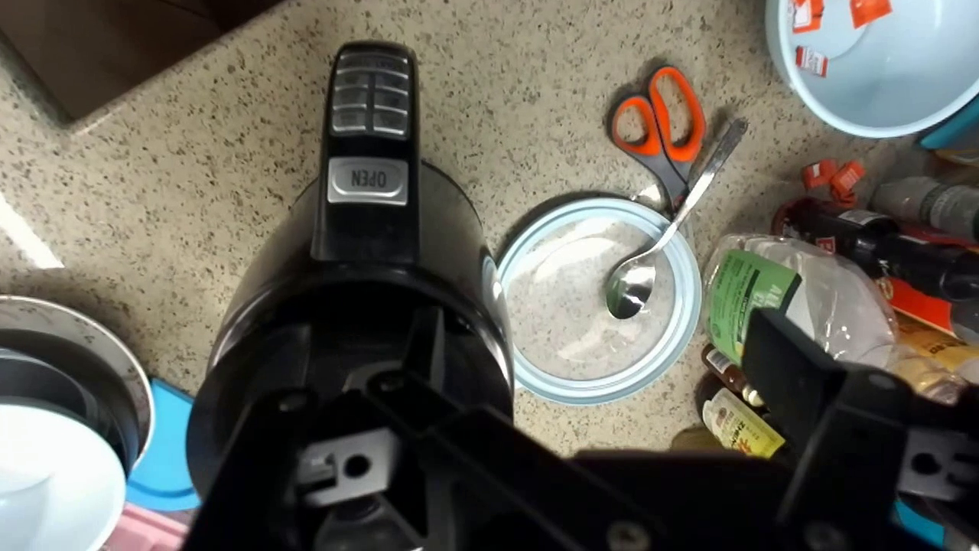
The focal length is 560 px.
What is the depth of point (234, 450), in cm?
9.5
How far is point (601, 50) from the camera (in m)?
0.428
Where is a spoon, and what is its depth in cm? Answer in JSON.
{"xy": [630, 280], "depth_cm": 47.0}
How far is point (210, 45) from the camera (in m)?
0.388
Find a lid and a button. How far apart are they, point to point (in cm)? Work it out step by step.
Lid: pixel (590, 357), depth ≈ 50.7 cm
Button: pixel (369, 178), depth ≈ 21.5 cm
Difference in the image plane ≈ 17.4 cm
Depth difference = 50.7 - 21.5 = 29.2 cm
Distance = sqrt(difference in the image plane^2 + depth difference^2) = sqrt(17.4^2 + 29.2^2) = 34.0 cm
